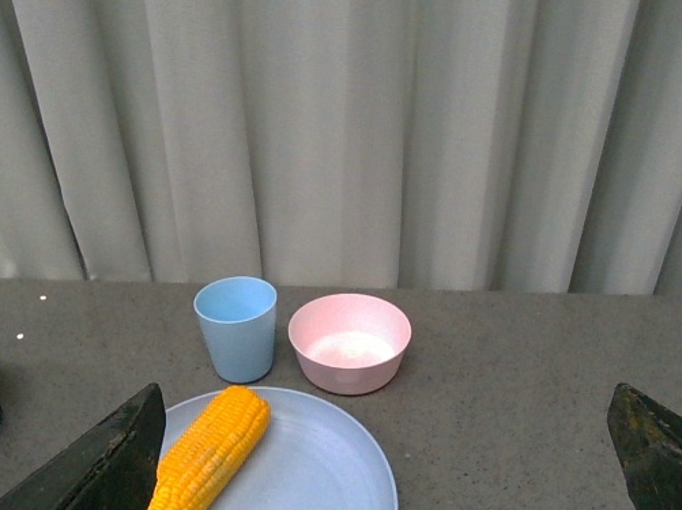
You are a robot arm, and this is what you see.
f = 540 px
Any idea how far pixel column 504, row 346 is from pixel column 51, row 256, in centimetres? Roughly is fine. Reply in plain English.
A straight line from pixel column 504, row 346 to pixel column 51, row 256 would be 55 centimetres long.
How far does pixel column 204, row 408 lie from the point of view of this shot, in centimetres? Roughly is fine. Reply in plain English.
The depth of pixel column 204, row 408 is 46 centimetres.
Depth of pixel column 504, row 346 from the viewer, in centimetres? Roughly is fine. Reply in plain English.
The distance between the lens and pixel column 504, row 346 is 57 centimetres.
